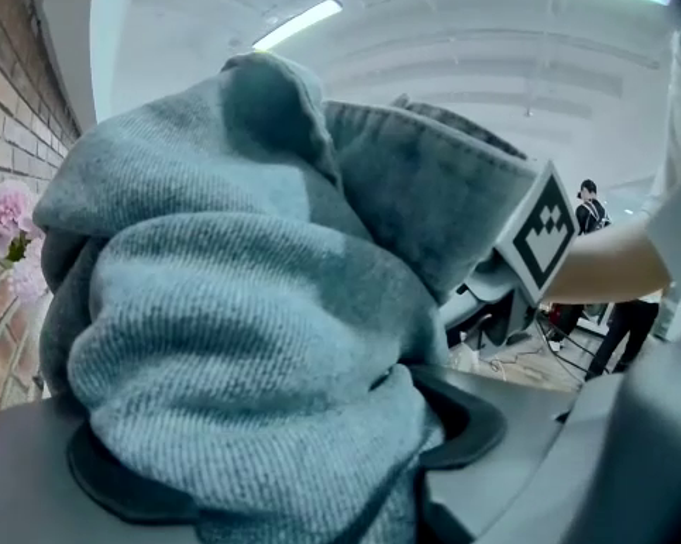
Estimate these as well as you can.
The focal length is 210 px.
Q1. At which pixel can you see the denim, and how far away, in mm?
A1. (244, 334), 58 mm

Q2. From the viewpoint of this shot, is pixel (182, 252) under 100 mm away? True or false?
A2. True

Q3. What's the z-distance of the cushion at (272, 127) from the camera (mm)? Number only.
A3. Cushion not found

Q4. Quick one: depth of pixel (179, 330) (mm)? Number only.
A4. 49

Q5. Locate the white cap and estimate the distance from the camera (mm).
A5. No white cap in view

